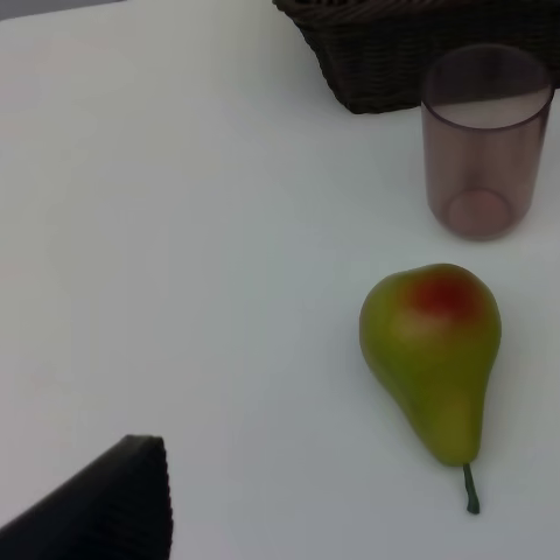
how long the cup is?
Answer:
about 11 cm
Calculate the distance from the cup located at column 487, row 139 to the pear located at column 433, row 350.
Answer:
about 11 cm
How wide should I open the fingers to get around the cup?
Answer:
about 7 cm
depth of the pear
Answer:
about 33 cm
